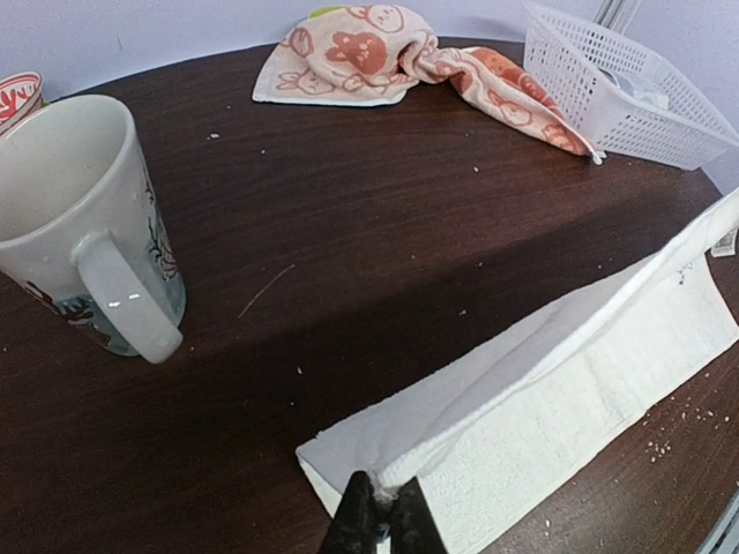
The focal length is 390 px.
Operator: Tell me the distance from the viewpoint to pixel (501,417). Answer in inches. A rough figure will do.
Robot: 9 inches
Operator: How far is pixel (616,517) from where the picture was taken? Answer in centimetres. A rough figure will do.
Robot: 21 centimetres
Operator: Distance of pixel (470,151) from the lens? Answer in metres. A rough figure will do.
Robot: 0.37 metres
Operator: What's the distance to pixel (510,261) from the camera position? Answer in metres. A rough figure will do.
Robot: 0.31 metres
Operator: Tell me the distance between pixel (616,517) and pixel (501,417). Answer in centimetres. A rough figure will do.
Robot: 13 centimetres
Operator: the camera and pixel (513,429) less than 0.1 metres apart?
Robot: No
